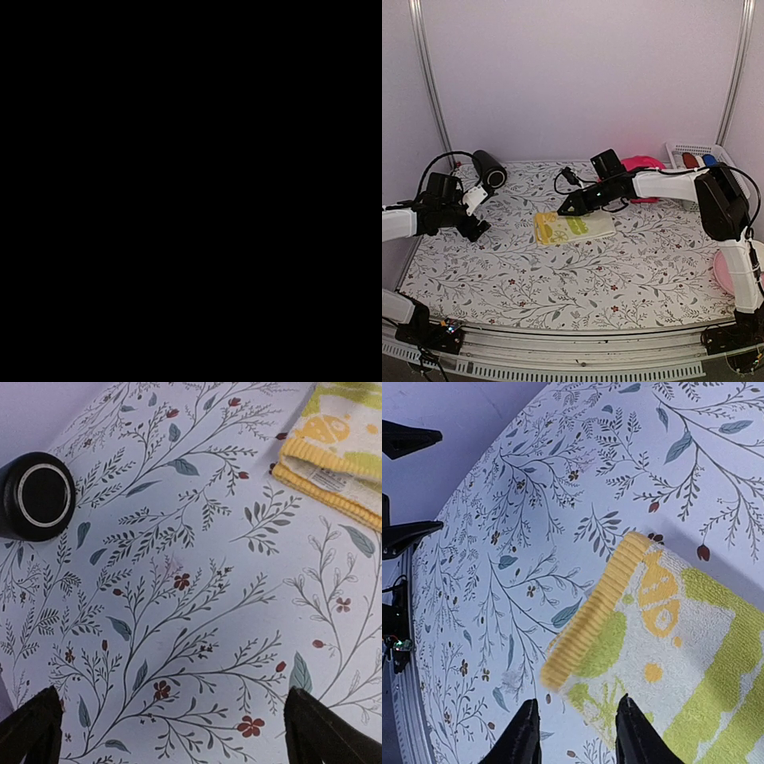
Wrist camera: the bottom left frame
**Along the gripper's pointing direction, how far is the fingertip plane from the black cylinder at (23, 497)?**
0.177 metres

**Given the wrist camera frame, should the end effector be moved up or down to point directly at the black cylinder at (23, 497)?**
Up

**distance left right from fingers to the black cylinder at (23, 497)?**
Left: 0.148 metres

